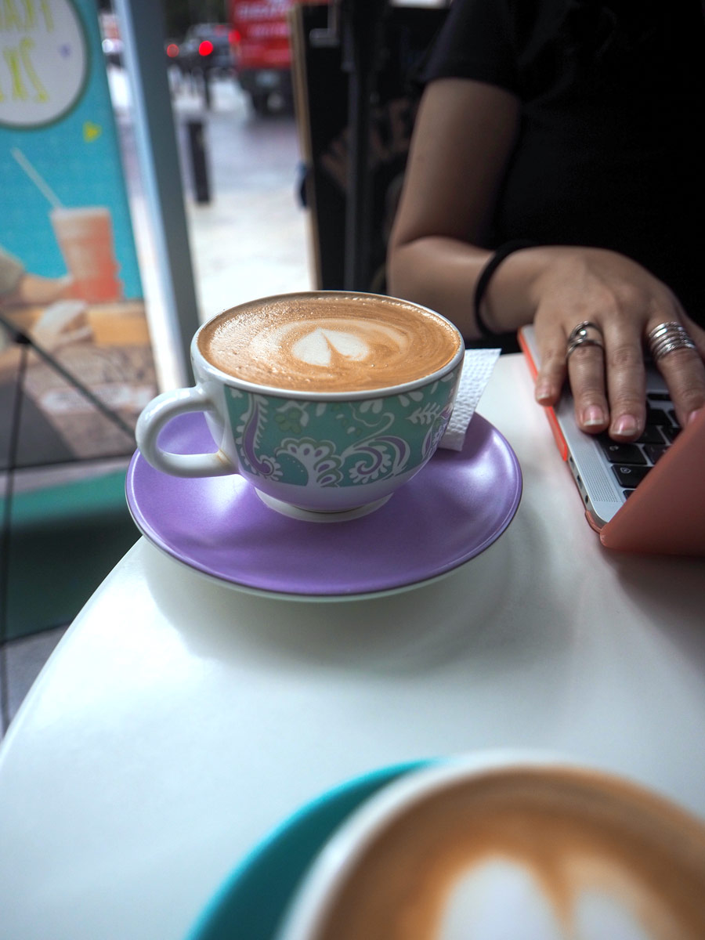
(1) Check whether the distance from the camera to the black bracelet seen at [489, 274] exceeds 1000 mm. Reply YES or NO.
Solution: NO
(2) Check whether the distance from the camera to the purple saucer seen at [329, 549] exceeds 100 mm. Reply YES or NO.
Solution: YES
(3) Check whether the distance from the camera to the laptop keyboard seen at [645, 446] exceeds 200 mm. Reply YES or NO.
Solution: YES
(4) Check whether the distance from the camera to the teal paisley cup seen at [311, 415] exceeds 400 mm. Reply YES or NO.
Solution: NO
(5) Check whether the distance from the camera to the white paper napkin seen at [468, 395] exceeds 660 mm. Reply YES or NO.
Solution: NO
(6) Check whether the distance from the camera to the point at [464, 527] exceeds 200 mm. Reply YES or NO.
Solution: YES
